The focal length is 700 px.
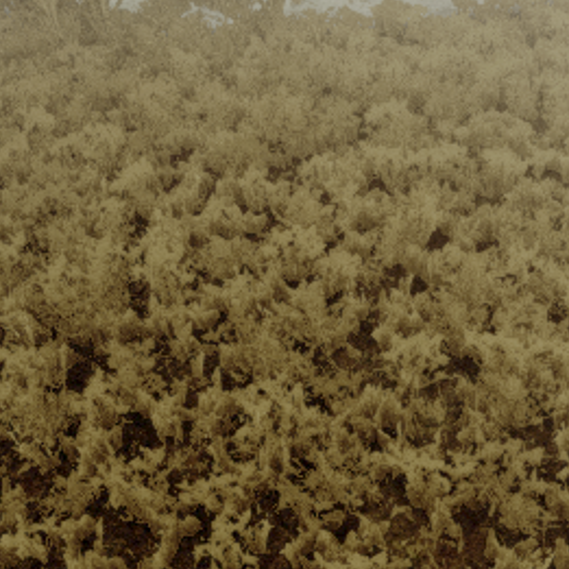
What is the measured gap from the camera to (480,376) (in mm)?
5601

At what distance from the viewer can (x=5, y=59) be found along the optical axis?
10987 mm

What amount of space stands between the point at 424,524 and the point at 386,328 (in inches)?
61.2

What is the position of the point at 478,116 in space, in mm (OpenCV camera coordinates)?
(2366, -2060, 8132)

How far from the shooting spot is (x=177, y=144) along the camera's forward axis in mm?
8759

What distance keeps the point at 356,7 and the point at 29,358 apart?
8.73 meters

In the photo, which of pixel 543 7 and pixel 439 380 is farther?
pixel 543 7

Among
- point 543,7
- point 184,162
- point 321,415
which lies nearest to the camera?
point 321,415

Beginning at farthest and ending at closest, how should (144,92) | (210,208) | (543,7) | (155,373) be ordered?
(543,7) > (144,92) > (210,208) > (155,373)

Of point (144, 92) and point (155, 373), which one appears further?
point (144, 92)

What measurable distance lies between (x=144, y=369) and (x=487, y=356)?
9.19ft

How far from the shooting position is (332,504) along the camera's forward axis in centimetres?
540

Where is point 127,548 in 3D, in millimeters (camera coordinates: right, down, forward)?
(-1095, 1829, 5374)

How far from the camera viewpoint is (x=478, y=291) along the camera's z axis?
607 centimetres

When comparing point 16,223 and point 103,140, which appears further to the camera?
point 103,140

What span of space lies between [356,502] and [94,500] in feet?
6.72

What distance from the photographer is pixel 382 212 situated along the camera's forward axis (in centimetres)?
723

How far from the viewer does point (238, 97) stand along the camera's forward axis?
30.9 ft

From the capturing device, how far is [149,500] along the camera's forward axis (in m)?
5.07

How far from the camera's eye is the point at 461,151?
7.68 m

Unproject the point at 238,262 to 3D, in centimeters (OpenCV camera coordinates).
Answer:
(-44, -26, 709)

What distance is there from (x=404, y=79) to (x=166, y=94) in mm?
3123

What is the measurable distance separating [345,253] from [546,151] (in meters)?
2.79
